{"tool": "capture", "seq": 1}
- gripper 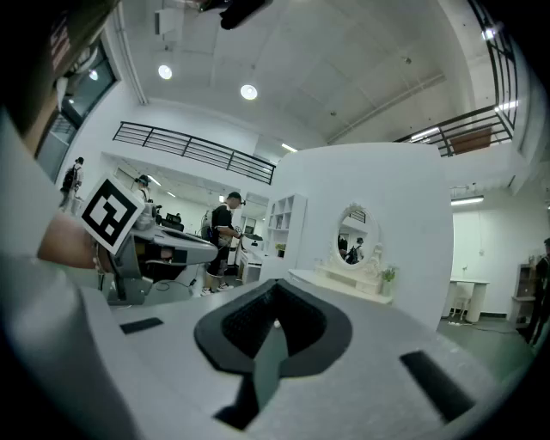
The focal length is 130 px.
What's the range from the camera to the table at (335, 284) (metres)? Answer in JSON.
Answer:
{"result_m": 1.01}
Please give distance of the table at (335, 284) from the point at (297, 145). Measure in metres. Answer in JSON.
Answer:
{"result_m": 5.49}
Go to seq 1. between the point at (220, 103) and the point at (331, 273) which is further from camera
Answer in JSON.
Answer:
{"result": "point at (220, 103)"}
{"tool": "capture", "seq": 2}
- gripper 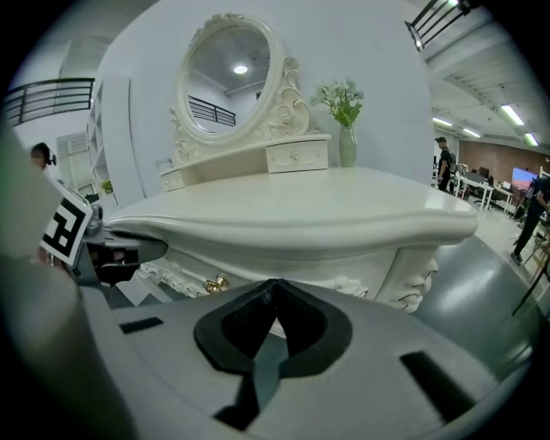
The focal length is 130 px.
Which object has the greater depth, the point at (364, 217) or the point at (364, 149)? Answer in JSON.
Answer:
{"result": "point at (364, 149)"}
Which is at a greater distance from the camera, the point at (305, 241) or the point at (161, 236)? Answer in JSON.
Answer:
{"result": "point at (161, 236)"}
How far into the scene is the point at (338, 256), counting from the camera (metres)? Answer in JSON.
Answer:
{"result_m": 0.08}
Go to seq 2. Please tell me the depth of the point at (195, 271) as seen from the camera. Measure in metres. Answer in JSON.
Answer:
{"result_m": 0.17}
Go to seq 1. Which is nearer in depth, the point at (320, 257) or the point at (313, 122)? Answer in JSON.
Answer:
{"result": "point at (320, 257)"}
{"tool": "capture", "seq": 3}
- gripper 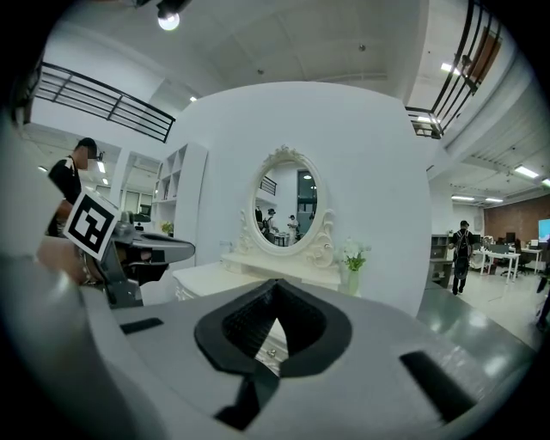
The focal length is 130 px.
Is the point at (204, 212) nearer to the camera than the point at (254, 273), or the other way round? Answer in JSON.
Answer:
{"result": "point at (254, 273)"}
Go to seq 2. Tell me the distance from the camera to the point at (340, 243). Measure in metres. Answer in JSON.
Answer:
{"result_m": 0.07}
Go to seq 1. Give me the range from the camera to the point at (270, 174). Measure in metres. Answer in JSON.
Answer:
{"result_m": 4.43}
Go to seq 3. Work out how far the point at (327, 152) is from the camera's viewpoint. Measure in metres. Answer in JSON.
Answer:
{"result_m": 0.71}
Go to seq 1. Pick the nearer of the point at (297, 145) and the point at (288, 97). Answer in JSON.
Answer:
{"result": "point at (288, 97)"}
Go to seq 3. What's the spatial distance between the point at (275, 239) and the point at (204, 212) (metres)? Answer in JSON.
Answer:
{"result_m": 0.82}
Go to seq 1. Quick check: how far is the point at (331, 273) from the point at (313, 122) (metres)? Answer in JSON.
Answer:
{"result_m": 5.63}
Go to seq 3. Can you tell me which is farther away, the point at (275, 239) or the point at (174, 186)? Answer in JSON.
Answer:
{"result": "point at (174, 186)"}
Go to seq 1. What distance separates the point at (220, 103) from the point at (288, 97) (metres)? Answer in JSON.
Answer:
{"result_m": 2.47}
